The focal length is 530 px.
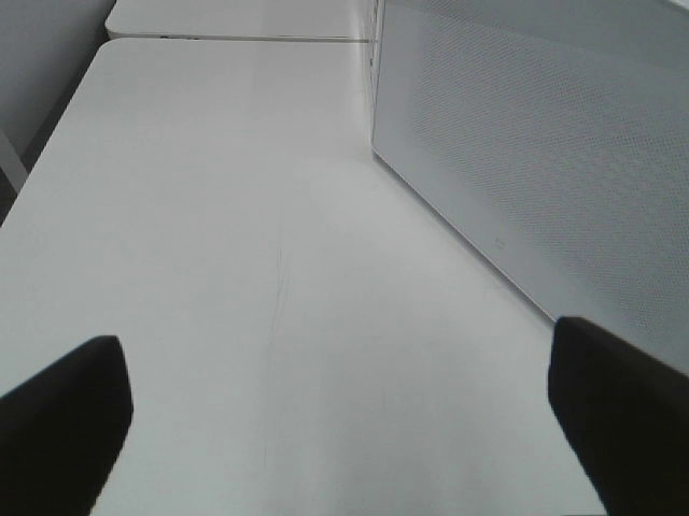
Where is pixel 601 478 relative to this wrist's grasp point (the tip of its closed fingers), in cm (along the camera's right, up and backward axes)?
(5.0, -1.6, 1.7)

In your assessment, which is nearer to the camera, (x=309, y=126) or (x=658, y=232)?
(x=658, y=232)

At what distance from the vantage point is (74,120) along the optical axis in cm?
58.8

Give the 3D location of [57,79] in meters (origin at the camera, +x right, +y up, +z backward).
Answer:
(-0.354, 0.193, -0.667)

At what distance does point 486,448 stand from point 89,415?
12.43 inches

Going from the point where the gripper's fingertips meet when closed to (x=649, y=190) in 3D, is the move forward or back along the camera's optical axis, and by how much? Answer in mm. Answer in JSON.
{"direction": "forward", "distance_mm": 179}

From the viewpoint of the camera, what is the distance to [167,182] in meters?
0.526

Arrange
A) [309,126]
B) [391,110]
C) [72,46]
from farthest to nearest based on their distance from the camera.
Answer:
[72,46]
[309,126]
[391,110]

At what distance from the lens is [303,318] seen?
425 millimetres

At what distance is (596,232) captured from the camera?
343 mm

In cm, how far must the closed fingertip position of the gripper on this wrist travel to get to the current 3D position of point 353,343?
29.6

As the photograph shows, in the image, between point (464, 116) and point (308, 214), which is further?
point (308, 214)

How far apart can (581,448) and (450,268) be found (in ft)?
1.162

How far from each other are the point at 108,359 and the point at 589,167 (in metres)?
0.302

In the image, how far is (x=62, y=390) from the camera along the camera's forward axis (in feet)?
0.310

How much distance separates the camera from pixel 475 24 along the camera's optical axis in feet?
1.184

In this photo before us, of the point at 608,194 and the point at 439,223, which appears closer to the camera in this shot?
the point at 608,194

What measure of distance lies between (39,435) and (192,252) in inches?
15.35

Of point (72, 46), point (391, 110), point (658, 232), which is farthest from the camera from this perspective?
point (72, 46)

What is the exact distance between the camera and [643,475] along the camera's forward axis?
0.296 feet

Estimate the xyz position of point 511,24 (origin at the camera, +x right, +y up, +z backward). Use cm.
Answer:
(10.6, 13.1, -33.5)

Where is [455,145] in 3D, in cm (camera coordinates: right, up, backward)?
(9.2, 7.2, -43.0)

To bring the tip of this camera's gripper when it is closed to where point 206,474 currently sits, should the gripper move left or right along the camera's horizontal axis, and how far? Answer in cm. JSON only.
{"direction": "left", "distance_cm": 8.8}

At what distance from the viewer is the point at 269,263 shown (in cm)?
46.1

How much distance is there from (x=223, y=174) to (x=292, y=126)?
102 mm

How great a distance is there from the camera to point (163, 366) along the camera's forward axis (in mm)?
397

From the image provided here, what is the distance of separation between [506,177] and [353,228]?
0.151 m
